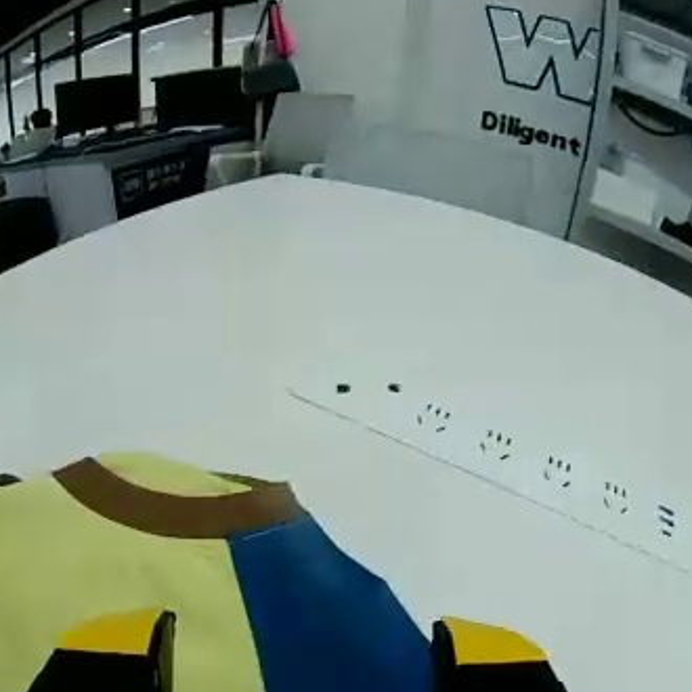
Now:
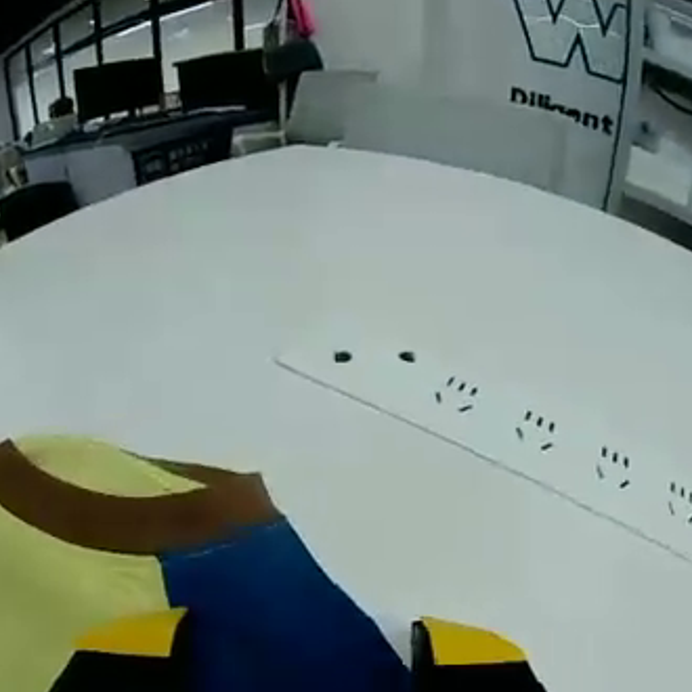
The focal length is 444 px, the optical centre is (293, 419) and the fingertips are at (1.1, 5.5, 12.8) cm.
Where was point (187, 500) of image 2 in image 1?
[241, 499]
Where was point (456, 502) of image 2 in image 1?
[436, 501]
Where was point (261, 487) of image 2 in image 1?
[289, 492]
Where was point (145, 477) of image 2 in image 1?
[207, 482]
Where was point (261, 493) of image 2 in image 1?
[290, 496]
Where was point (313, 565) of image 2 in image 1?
[339, 553]
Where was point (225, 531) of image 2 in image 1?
[269, 521]
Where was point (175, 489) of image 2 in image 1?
[231, 490]
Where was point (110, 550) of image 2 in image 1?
[186, 537]
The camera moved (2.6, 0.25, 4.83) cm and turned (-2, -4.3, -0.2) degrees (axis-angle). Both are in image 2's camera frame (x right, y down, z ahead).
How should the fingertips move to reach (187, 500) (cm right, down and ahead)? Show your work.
Same point in image 1: (241, 499)
Lens distortion: small
With the camera's turn undone = (241, 499) rotated by (2, 4.3, 0.2) degrees = (274, 483)
Disparity in x = 274 − 187 = 87 px
Pixels from centre = 274 − 293 = -19 px
Depth = (focal length × move right − pixels from centre × move ahead) / disparity = (444 × 2.6 − (-19) × 4.83) / 87 = (1154.4 − (-91.77)) / 87 = 1246.17 / 87 = 14.3 cm
Right of the camera = (x − centre x) × depth / focal length = (187 − 293) × 14.3 / 444 = -3.4 cm
Down from the camera = (y − centre y) × depth / focal length = (500 − 419) × 14.3 / 444 = 2.6 cm
From the fingertips = (right, down, depth) − fingertips = (-3.4, 2.6, 14.3) − (1.1, 5.5, 12.8) = (-4.5, -2.9, 1.5) cm
Would the fingertips close on that exact spot? no
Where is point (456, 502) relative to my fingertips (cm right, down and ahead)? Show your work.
Same point in image 1: (436, 501)
Lens distortion: small
With the camera's turn undone = (436, 501) rotated by (2, 4.3, 0.2) degrees = (473, 488)
Disparity in x = 473 − 456 = 17 px
Pixels from centre = 473 − 293 = 180 px
Depth = (focal length × move right − pixels from centre × move ahead) / disparity = (444 × 2.6 − 180 × 4.83) / 17 = (1154.4 − 869.4) / 17 = 285 / 17 = 16.8 cm
Right of the camera ≈ 6.5 cm
Down from the camera ≈ 3.4 cm
From the fingertips = (right, down, depth) − fingertips = (6.5, 3.4, 16.8) − (1.1, 5.5, 12.8) = (5.4, -2.1, 4.0) cm
Would the fingertips close on that exact spot? no
